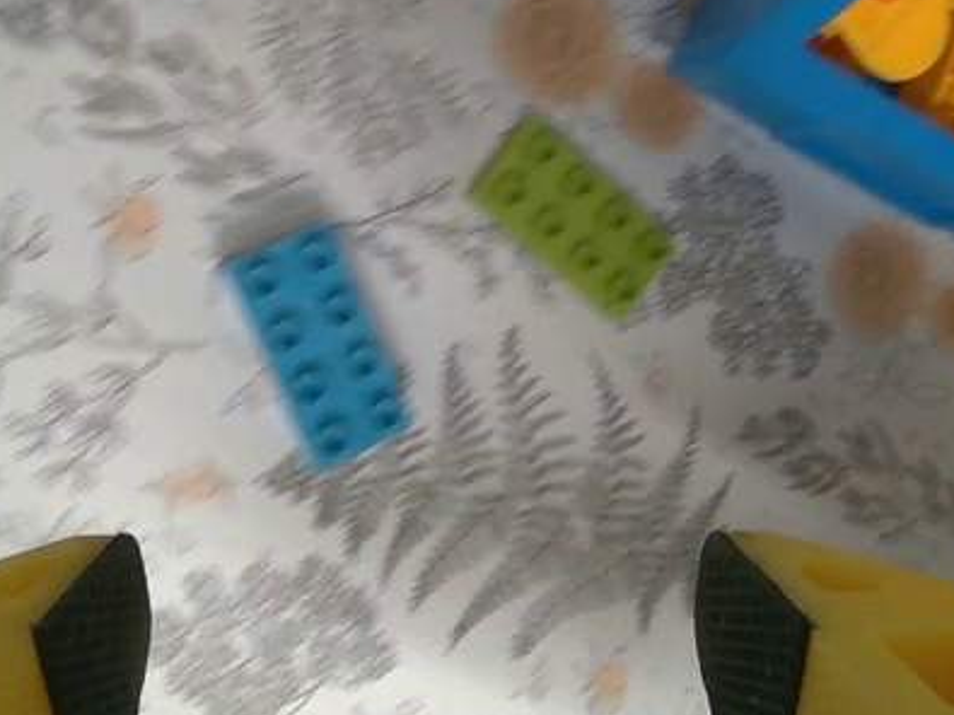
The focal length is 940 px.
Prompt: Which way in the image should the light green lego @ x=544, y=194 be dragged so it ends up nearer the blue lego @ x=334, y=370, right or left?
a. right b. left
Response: b

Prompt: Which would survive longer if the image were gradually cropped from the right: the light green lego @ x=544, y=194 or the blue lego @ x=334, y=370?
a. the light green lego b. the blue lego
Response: b

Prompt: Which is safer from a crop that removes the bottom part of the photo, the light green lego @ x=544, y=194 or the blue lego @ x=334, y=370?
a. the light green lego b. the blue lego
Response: a

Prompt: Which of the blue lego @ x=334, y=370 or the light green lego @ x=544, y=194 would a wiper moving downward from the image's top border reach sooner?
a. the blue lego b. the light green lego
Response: b

